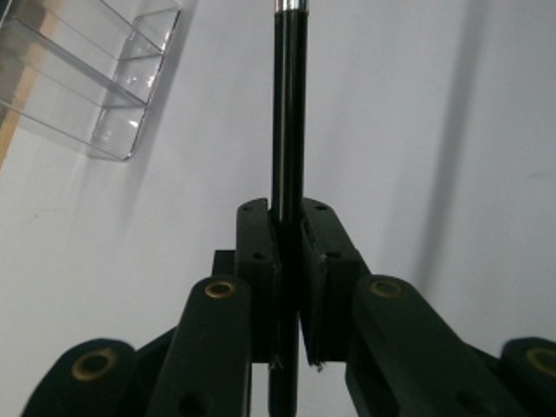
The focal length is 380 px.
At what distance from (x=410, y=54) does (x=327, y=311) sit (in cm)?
15.0

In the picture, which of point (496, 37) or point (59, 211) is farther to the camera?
point (59, 211)

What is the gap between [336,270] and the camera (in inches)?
2.89

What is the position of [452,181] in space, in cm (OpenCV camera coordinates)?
(7.0, -1.1, 15.8)

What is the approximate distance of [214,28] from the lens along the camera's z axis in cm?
25.4

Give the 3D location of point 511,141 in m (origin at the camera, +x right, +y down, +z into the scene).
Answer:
(0.089, -0.026, 0.152)

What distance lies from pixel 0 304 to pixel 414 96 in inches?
13.38

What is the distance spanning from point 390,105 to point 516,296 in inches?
3.70

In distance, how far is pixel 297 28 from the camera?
0.251 feet

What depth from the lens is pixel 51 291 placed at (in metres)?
0.264

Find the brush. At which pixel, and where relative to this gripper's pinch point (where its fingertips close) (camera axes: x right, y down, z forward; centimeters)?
(289, 105), offset (0.3, -2.9, -3.5)

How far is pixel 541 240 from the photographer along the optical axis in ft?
0.457

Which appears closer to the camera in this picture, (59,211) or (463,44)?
(463,44)

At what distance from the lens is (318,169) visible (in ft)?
0.616

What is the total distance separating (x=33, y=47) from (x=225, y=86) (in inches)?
4.26

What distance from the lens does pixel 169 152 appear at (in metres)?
0.243

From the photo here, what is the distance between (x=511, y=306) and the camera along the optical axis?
0.451 feet

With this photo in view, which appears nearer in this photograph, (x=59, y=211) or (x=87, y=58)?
(x=87, y=58)
